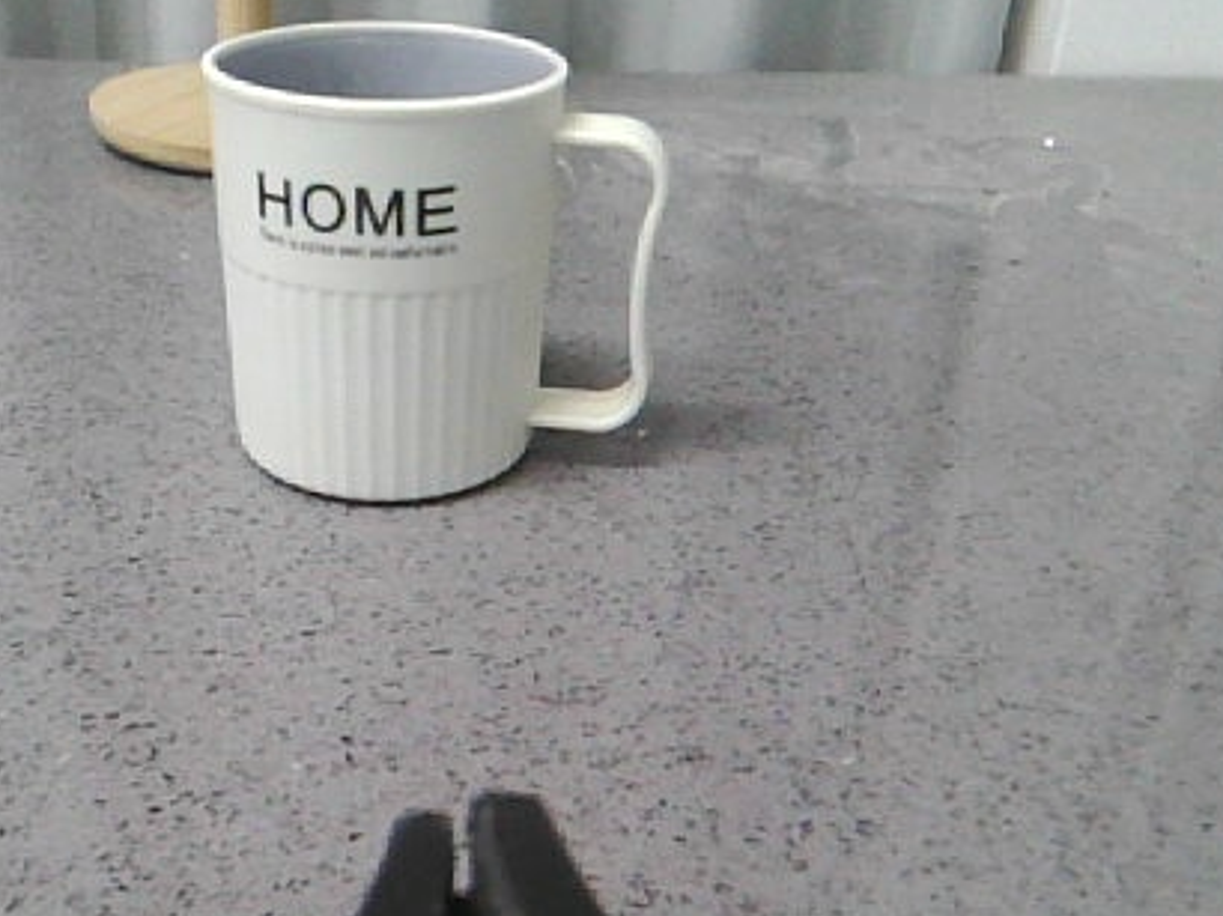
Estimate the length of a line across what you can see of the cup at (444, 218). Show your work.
Physical span ≈ 11.6 cm
Edges: (427, 25), (469, 483)
Span in pixels = √((469 - 427)² + (483 - 25)²) = 460 px
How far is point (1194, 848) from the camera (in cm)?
25.8
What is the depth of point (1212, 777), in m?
0.275
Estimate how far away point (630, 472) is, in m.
0.374
